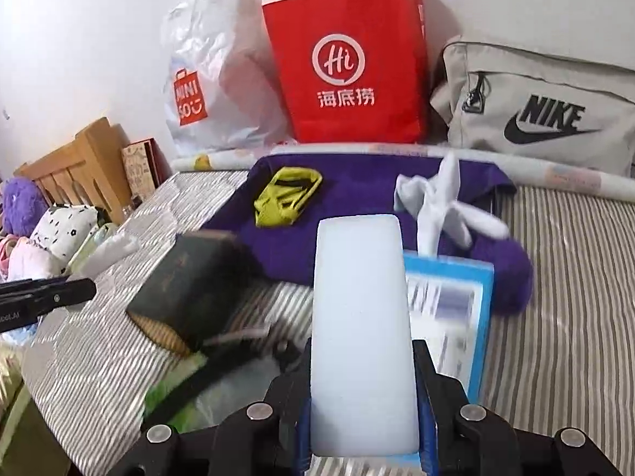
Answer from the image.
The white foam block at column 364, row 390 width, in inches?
1.1 inches
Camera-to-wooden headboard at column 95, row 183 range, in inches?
34.7 inches
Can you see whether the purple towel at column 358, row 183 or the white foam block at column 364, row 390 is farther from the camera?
the purple towel
